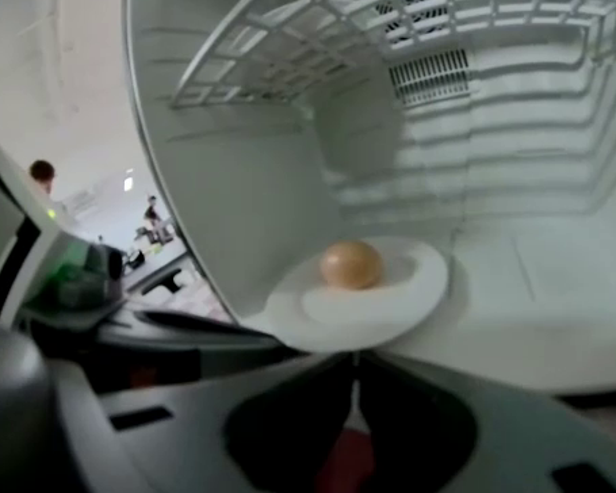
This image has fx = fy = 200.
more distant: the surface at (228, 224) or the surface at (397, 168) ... surface at (397, 168)
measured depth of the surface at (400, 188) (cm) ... 23.8
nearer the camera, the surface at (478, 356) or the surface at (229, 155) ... surface at (478, 356)
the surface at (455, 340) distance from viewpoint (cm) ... 8.9
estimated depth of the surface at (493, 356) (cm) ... 6.9
